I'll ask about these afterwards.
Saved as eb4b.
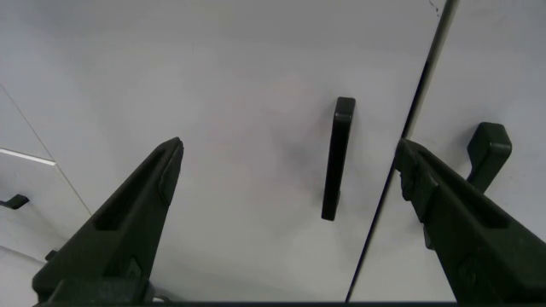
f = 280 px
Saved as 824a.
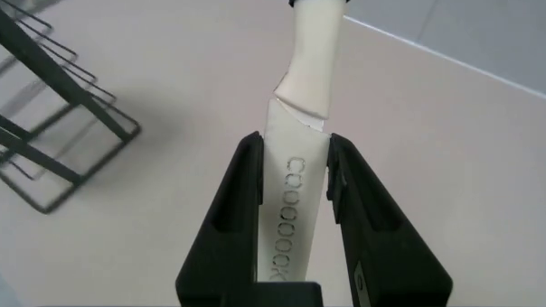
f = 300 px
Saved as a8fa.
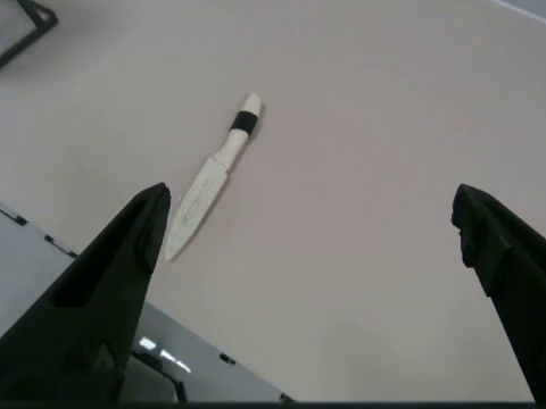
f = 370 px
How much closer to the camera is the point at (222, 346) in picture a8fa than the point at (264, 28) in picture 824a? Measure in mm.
155 mm

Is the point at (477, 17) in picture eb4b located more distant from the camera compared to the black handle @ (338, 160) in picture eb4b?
no

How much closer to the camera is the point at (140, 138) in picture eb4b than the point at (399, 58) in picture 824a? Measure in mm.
166 mm

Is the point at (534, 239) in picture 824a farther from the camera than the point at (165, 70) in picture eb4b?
yes

